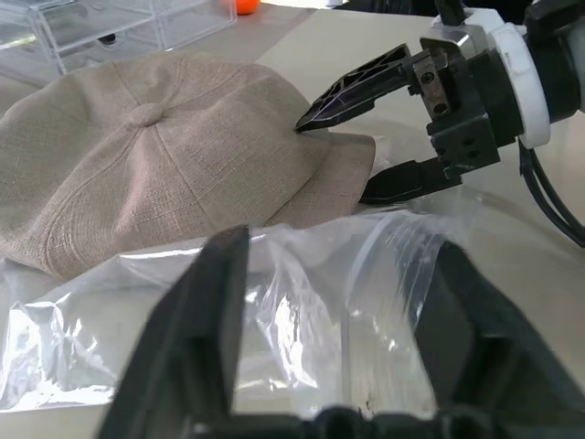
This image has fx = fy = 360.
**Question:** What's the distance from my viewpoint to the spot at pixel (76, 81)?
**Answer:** It's about 24.4 centimetres away.

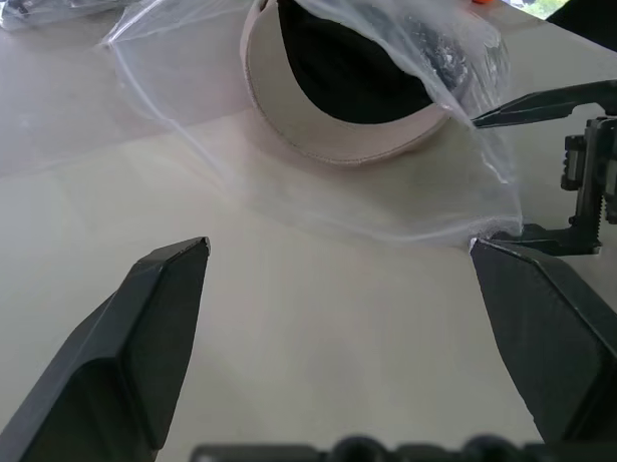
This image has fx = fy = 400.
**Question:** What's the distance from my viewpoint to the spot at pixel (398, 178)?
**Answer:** It's about 28.9 centimetres away.

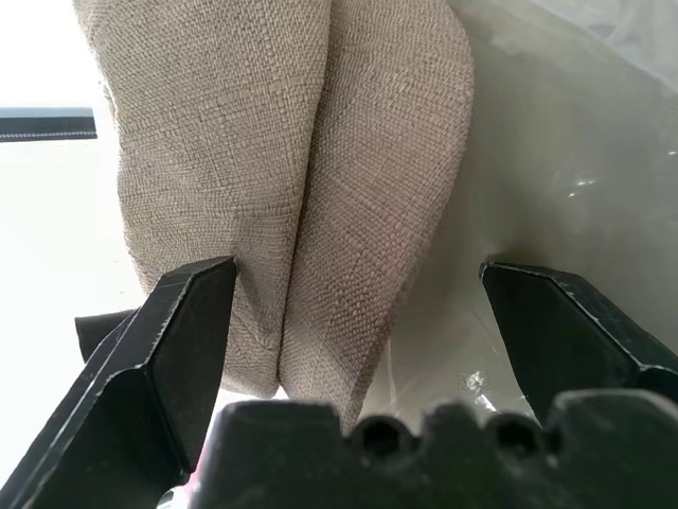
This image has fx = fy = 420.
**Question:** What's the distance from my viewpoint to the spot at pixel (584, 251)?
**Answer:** It's about 8.7 centimetres away.

